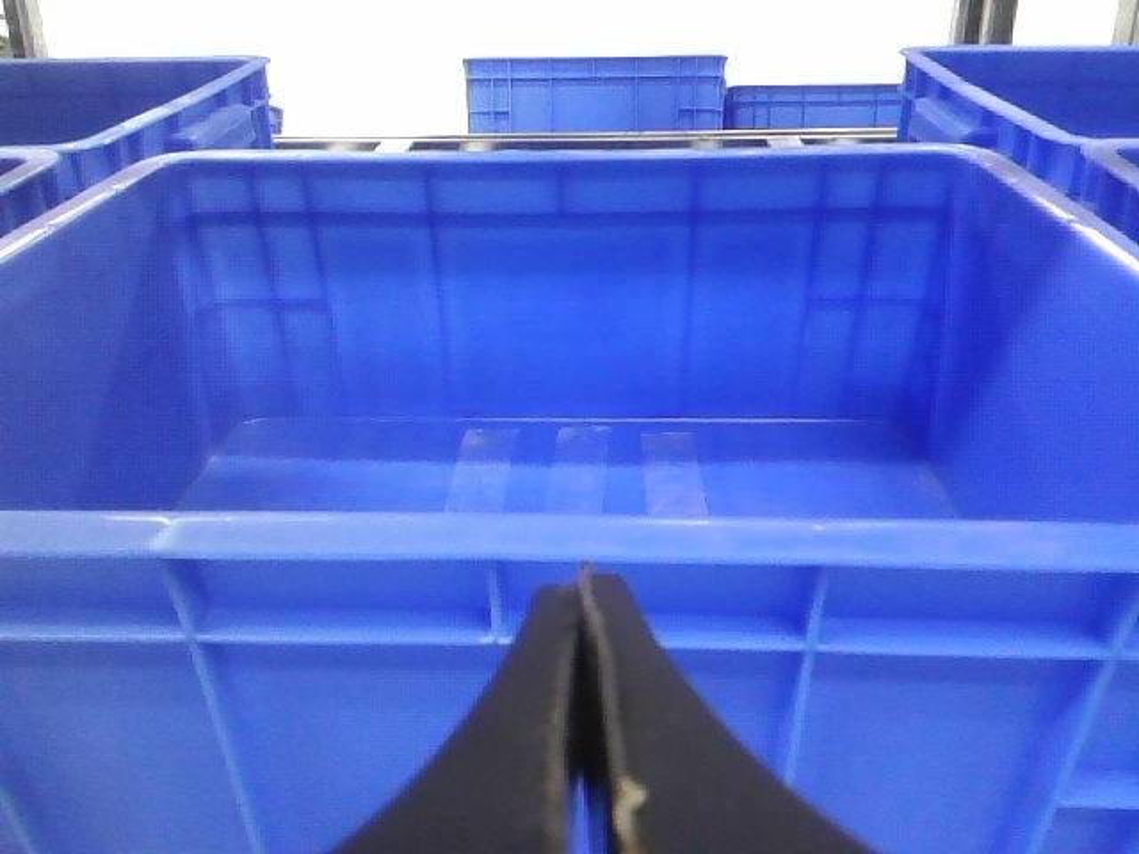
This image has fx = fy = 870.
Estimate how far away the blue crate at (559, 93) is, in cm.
144.2
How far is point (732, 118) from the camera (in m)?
1.778
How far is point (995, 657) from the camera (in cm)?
19.2
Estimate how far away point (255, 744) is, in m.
0.222
